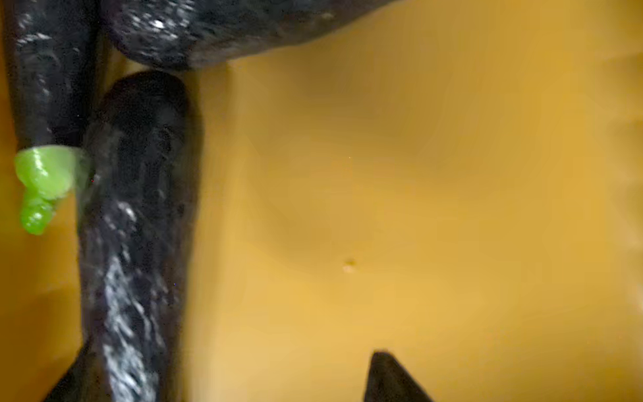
Prompt: How far does point column 321, row 76 lie from the point of view of this shot (centimetres)?
Response: 16.8 cm

Prompt: How far does point column 74, row 184 lie from the point of view of this shot (centimetres)?
Response: 13.7 cm

Prompt: How far does point column 347, row 321 lie from the point of view of this shot (centimetres)?
Response: 17.9 cm

Prompt: How far does point column 384, row 186 lie from the point of view of this shot (centimetres)?
Response: 17.6 cm

